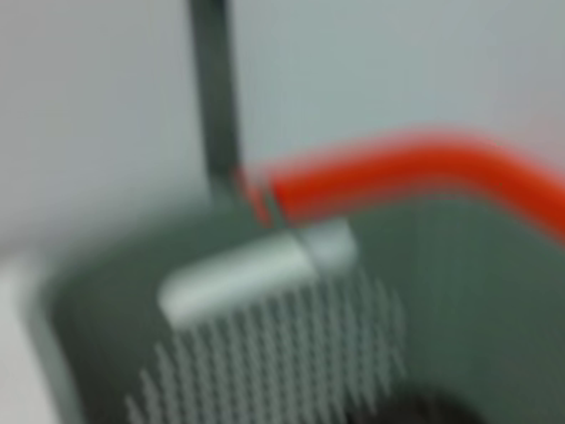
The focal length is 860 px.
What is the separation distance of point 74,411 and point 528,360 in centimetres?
25.0

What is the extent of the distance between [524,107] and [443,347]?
167mm

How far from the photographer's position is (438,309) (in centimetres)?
49.4

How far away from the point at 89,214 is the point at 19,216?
0.054 m

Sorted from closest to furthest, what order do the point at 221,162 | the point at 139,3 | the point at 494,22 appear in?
the point at 494,22 → the point at 139,3 → the point at 221,162

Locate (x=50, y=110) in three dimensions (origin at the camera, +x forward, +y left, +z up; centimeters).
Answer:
(65.1, 17.1, 7.5)

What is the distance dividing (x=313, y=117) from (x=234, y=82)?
0.079 metres

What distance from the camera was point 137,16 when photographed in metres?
0.646

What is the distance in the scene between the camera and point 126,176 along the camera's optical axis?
709 millimetres

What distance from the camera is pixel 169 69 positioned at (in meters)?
0.681

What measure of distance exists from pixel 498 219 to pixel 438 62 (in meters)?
0.165

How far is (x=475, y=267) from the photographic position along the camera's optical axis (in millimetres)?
466

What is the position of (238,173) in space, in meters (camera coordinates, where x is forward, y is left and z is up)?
(0.766, 0.038, 0.034)

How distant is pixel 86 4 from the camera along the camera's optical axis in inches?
24.54

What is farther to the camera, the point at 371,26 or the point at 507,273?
the point at 371,26

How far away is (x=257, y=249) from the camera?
1.393 feet

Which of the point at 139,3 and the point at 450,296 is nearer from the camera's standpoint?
the point at 450,296

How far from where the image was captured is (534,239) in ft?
1.415

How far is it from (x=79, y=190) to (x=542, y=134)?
1.182 ft

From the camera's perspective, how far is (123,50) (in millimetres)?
654

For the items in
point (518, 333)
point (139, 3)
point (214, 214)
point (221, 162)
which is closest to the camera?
point (214, 214)

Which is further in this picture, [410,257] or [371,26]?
[371,26]

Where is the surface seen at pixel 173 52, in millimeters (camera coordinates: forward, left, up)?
(675, 84, 124)
